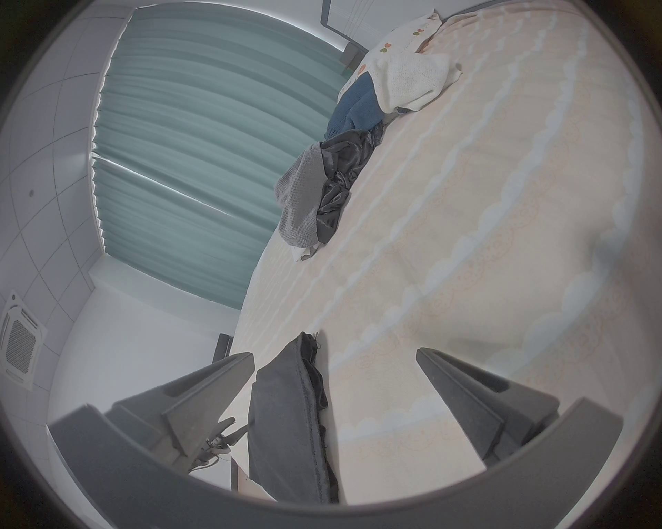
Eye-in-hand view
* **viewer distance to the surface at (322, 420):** 16.0 cm
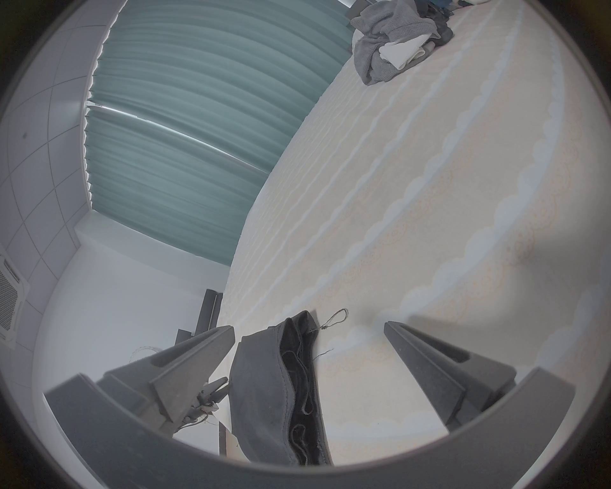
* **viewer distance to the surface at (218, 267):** 236.0 cm
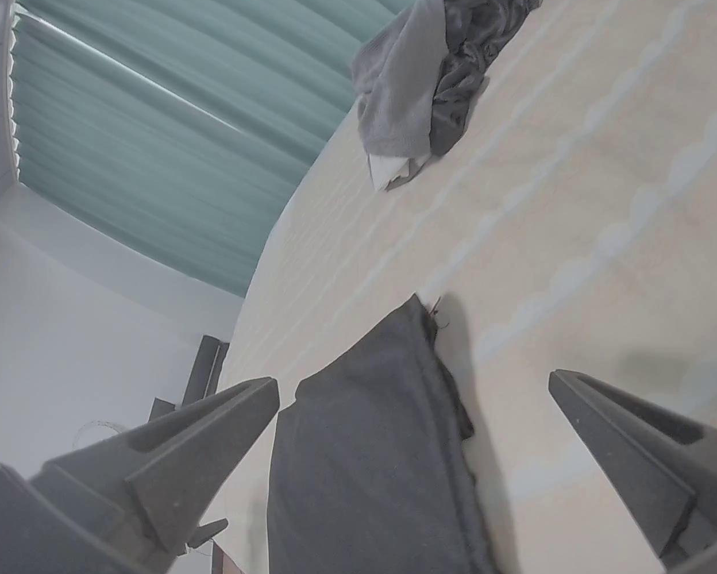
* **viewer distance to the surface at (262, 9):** 103.4 cm
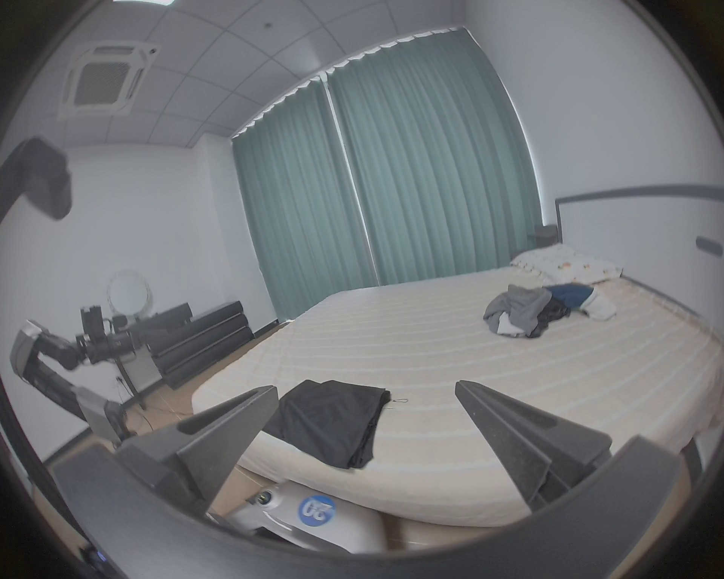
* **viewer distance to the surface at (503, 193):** 139.2 cm
